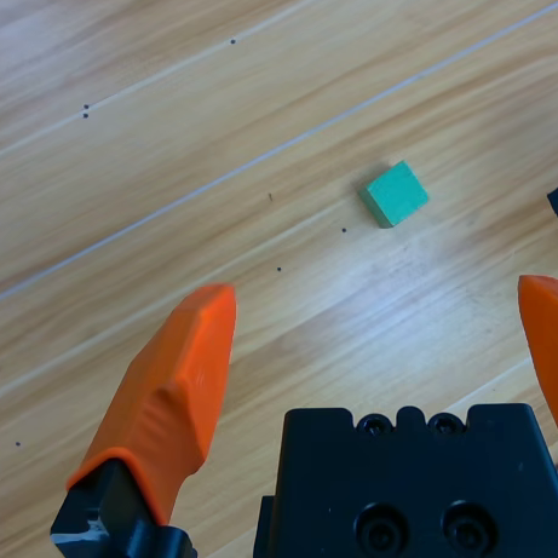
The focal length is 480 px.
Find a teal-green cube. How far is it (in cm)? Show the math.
Location: (393, 195)
Edge pixels: (372, 211), (416, 180)
Size in the image = √((416 − 372)² + (211 − 180)²) = 54 px
Real size ≈ 4.5 cm
Distance = focal length × real size ÷ size in the image = 480 × 4.5 ÷ 54 = 40.0 cm
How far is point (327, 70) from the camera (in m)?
0.417
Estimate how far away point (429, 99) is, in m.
0.432
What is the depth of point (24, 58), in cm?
37.9
